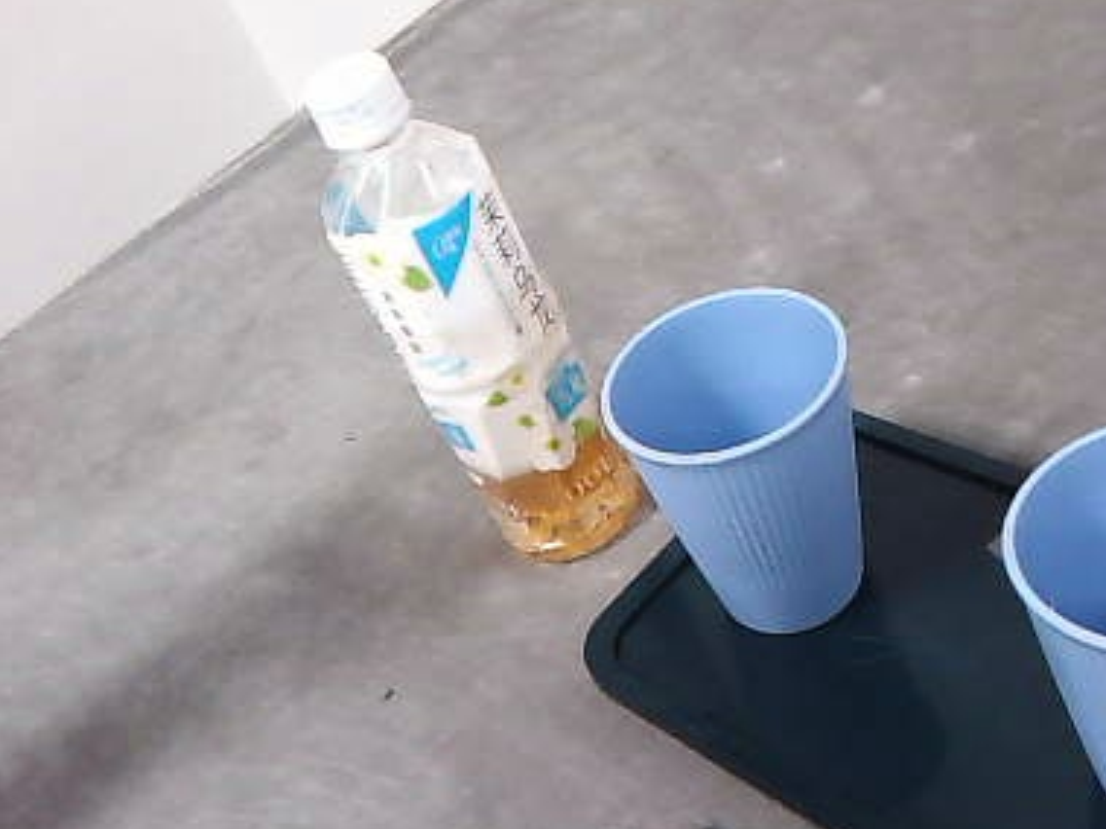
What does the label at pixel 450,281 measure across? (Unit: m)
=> I'd put it at 0.058 m.
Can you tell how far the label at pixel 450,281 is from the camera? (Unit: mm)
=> 432 mm or so.
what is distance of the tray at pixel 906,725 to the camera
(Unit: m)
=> The tray at pixel 906,725 sits about 0.440 m away.
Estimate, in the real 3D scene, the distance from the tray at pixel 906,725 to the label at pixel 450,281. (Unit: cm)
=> Close to 21.1 cm.
